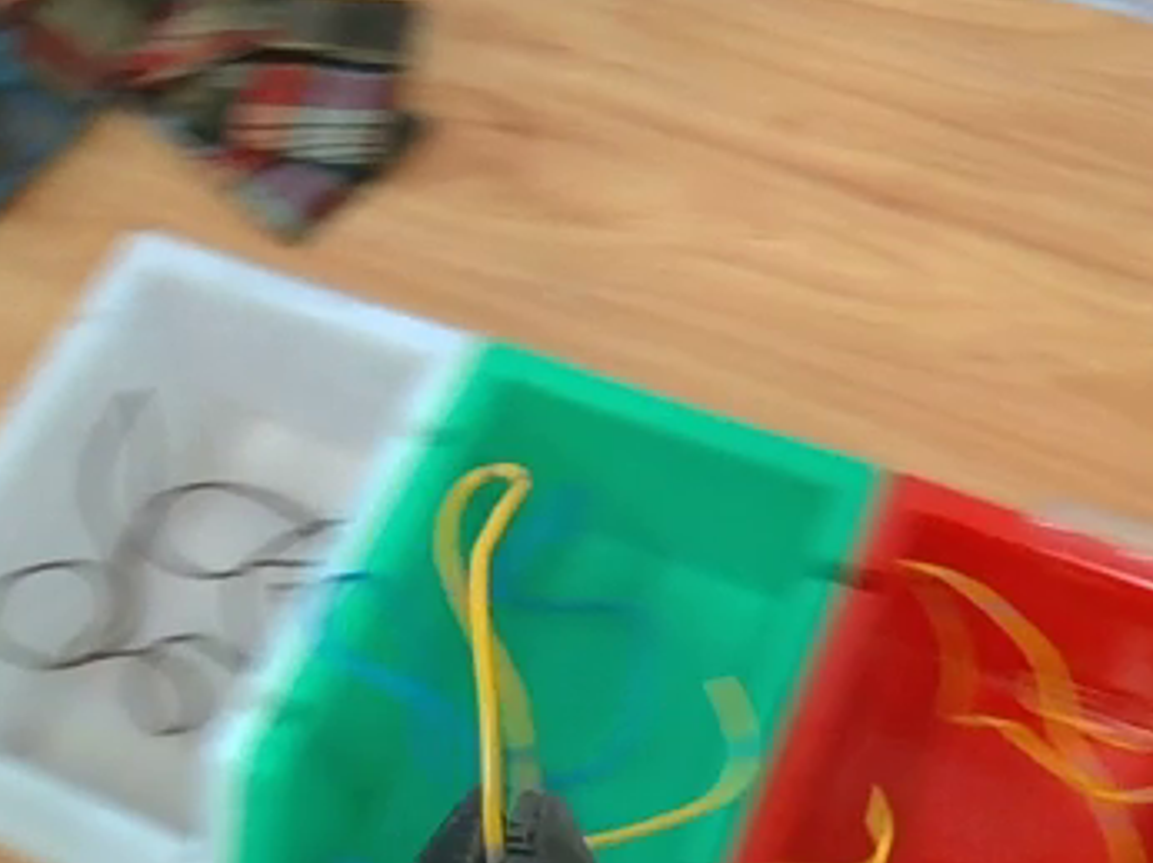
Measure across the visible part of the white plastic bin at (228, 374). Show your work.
Physical size ≈ 18.4 cm
Opposite edges: (11, 849), (261, 271)
Size in the image = √((261 − 11)² + (849 − 271)²) = 630 px
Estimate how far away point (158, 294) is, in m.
0.444
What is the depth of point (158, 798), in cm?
44.1
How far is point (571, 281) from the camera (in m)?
0.518
